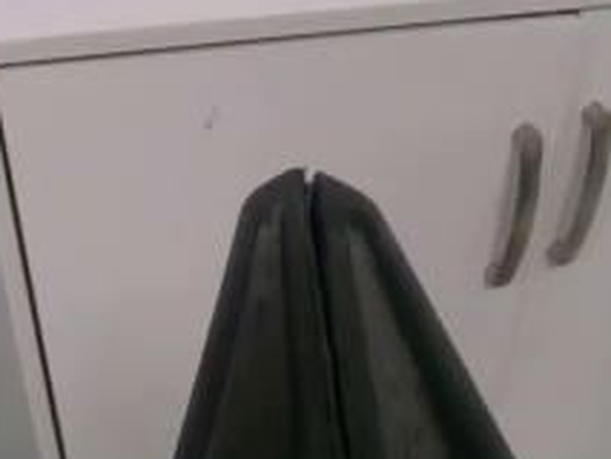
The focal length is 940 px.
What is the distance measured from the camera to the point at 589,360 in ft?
1.781

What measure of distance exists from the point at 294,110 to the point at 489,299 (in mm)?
166

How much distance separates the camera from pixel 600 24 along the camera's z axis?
1.304 ft

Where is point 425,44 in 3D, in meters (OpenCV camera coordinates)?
(0.046, -0.072, 0.378)

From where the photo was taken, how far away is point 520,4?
1.249 feet

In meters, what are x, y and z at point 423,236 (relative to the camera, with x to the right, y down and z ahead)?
(0.052, 0.004, 0.444)

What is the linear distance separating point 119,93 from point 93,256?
0.258ft

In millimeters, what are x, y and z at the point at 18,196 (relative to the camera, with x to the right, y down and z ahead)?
(-113, -13, 364)

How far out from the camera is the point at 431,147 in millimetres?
411

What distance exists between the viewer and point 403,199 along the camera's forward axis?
0.426m

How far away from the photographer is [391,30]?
0.370 m

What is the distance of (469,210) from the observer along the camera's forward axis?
17.37 inches

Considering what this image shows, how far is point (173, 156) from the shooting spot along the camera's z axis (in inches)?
14.78

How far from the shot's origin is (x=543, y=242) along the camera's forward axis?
1.529 ft
